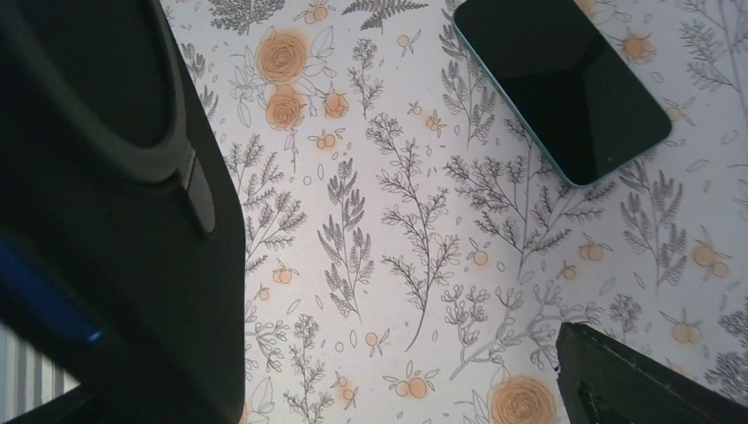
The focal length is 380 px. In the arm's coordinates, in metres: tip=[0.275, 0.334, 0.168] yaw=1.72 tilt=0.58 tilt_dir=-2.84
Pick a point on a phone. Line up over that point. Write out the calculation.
Phone: pixel (593, 118)
Spot straight below the gripper: (411, 296)
Error right in the picture ≈ 0.115 m
Error up in the picture ≈ 0.108 m
Picture right, in the arm's axes = (cos(yaw), sin(yaw)) = (cos(1.72), sin(1.72)) = (-0.149, 0.989)
Picture up, in the arm's axes = (-sin(yaw), cos(yaw)) = (-0.989, -0.149)
Move = error right × picture right + error up × picture up = 0.115 × (-0.149, 0.989) + 0.108 × (-0.989, -0.149) = (-0.124, 0.098) m
Goal = tip + move = (0.275, 0.334) + (-0.124, 0.098) = (0.151, 0.432) m
Length of the move = √((-0.124)² + 0.098²) = 0.158 m
Already lined up (within 0.02 m)? 0.158 ≥ 0.02, so no
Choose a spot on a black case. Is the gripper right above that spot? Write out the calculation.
Black case: pixel (123, 223)
Spot straight below the gripper: (411, 296)
Error right in the picture ≈ -0.027 m
Error up in the picture ≈ 0.026 m
Picture right, in the arm's axes = (cos(yaw), sin(yaw)) = (cos(1.72), sin(1.72)) = (-0.149, 0.989)
Picture up, in the arm's axes = (-sin(yaw), cos(yaw)) = (-0.989, -0.149)
Move = error right × picture right + error up × picture up = -0.027 × (-0.149, 0.989) + 0.026 × (-0.989, -0.149) = (-0.022, -0.031) m
Goal = tip + move = (0.275, 0.334) + (-0.022, -0.031) = (0.253, 0.303) m
Length of the move = √((-0.022)² + (-0.031)²) = 0.038 m
Lined up (within 0.02 m)? 0.038 ≥ 0.02, so no
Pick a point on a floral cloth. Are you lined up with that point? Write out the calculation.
Floral cloth: pixel (430, 252)
Spot straight below the gripper: (411, 296)
Error right in the picture ≈ 0.013 m
Error up in the picture ≈ 0.028 m
Picture right, in the arm's axes = (cos(yaw), sin(yaw)) = (cos(1.72), sin(1.72)) = (-0.149, 0.989)
Picture up, in the arm's axes = (-sin(yaw), cos(yaw)) = (-0.989, -0.149)
Move = error right × picture right + error up × picture up = 0.013 × (-0.149, 0.989) + 0.028 × (-0.989, -0.149) = (-0.030, 0.009) m
Goal = tip + move = (0.275, 0.334) + (-0.030, 0.009) = (0.245, 0.343) m
Length of the move = √((-0.030)² + 0.009²) = 0.031 m
Lined up (within 0.02 m)? 0.031 ≥ 0.02, so no
